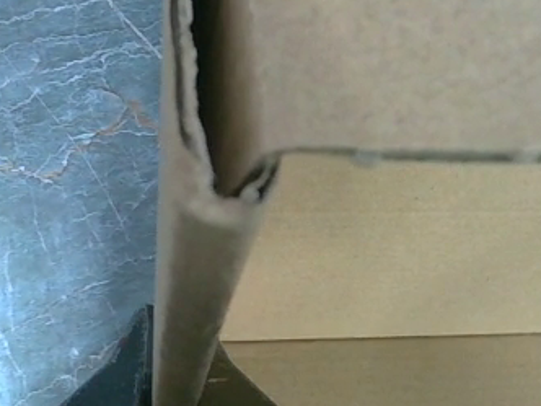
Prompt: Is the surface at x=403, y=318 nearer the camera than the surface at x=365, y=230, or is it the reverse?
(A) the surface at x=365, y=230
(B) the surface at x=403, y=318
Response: A

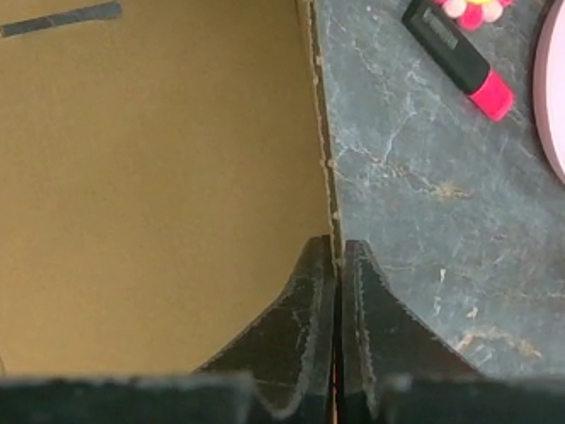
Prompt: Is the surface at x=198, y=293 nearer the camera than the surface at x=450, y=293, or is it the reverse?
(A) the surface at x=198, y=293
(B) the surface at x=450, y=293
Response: A

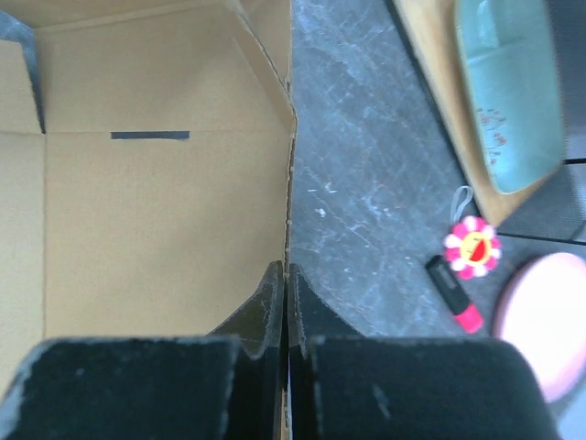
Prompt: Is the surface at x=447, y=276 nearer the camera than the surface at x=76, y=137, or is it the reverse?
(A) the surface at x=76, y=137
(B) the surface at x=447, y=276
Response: A

